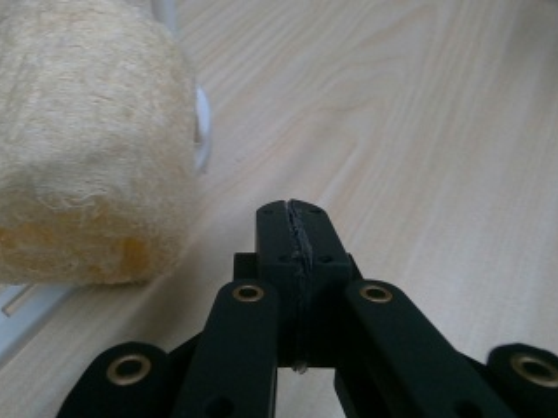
Input: Point (513,47) vs the loofah sponge at (63,147): is the first one farther from the camera?
Output: yes
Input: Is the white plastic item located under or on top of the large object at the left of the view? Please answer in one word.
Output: Under
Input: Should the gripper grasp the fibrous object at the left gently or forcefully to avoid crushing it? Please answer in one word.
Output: Gently
Input: What's the distance from my viewpoint to point (426,23)? No need to be exact. Don't use digits.
Output: twenty-three centimetres
Input: Give me the range from the camera to point (326,105). No need to be exact. Don't use digits.
Output: eighteen centimetres
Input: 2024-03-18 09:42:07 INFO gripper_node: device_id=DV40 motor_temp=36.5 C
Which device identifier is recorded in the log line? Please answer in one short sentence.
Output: The recorded device identifier is DV40.
Input: Relative to the camera, is point (133,279) nearer than point (311,155)?
Output: yes
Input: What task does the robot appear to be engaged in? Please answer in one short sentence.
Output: The gripper seems to be positioned near a fibrous beige object, possibly in order to pick it up.
